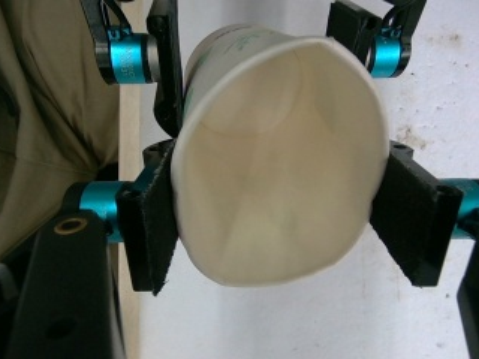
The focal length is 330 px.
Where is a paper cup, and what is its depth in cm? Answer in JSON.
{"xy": [282, 145], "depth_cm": 12.6}
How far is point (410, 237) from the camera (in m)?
0.08
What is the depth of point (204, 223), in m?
0.09
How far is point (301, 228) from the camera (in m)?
0.10
